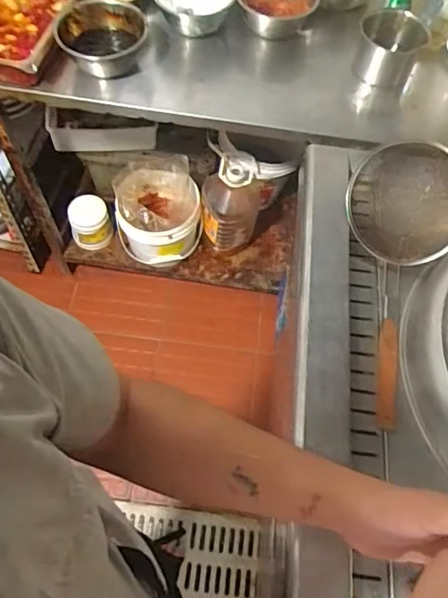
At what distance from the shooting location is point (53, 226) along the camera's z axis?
1508mm

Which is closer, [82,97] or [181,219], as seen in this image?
[82,97]

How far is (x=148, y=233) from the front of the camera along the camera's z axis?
142.9 cm

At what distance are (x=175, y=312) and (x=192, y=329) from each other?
90 millimetres

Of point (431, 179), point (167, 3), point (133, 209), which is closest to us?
point (431, 179)

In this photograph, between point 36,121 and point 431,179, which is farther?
point 36,121

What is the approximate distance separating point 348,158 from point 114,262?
3.021 ft

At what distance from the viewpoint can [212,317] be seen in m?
1.70

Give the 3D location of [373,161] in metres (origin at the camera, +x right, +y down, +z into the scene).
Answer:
(0.276, -0.254, 0.922)

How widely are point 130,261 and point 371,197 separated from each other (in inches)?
34.85

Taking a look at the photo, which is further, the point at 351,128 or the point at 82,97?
the point at 351,128

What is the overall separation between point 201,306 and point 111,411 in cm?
129.3

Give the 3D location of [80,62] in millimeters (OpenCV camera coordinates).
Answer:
(-278, -457, 955)

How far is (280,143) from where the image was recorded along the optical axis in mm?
1388

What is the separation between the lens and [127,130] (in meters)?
1.41

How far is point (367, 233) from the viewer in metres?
0.92

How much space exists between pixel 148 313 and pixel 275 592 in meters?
0.87

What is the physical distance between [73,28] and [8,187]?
1.740ft

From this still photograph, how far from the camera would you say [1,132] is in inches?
43.55

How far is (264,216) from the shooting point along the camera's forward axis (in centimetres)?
180.8

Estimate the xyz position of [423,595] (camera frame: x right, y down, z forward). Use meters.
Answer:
(0.137, 0.202, 0.371)

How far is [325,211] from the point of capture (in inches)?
35.68

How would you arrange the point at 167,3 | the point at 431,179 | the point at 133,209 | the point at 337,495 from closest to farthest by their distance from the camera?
the point at 337,495 → the point at 431,179 → the point at 167,3 → the point at 133,209
